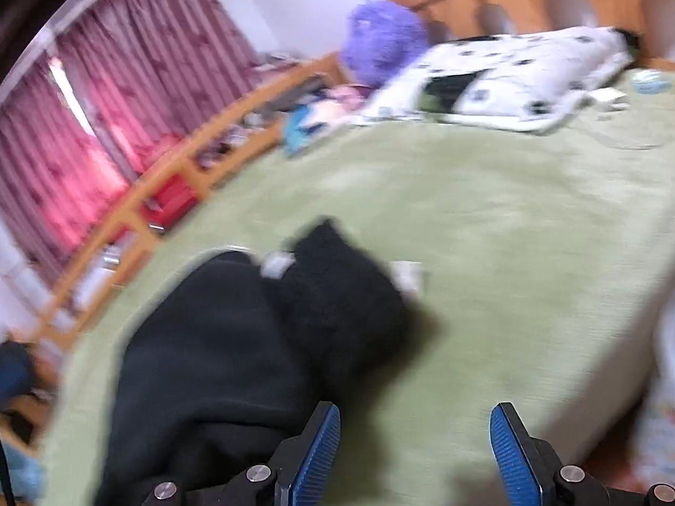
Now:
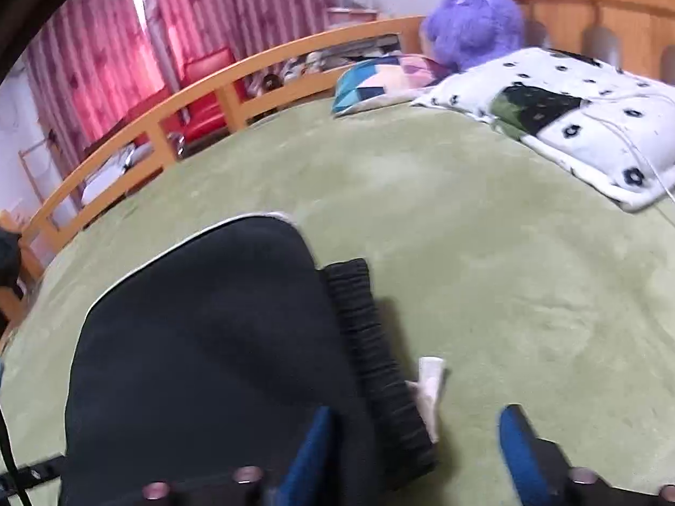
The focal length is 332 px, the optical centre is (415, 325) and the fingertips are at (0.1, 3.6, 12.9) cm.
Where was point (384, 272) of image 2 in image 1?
[358, 236]
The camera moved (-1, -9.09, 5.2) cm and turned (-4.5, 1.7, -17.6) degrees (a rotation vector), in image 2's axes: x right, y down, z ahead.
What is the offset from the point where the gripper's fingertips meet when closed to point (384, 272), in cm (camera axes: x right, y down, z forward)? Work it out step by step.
In image 1: (358, 236)
Lens distortion: small
Corrected for the turn = (358, 236) rotated by (4.5, -1.7, 17.6) degrees = (381, 192)
Disparity in y = 192 − 272 = -80 px
Pixels from centre = 192 − 325 = -133 px
Depth = (focal length × move down − pixels from centre × move ahead) ÷ disparity = (332 × (-9.09) − (-133) × 5.2) ÷ (-80) = (-3017.88 − (-691.6)) ÷ (-80) = -2326.28 ÷ (-80) = 29.1 cm
Right of the camera ≈ -2.7 cm
Down from the camera ≈ -4.8 cm
From the fingertips = (right, down, depth) − fingertips = (-2.7, -4.8, 29.1) − (0.1, 3.6, 12.9) = (-2.8, -8.4, 16.2) cm
Between the fingers? no
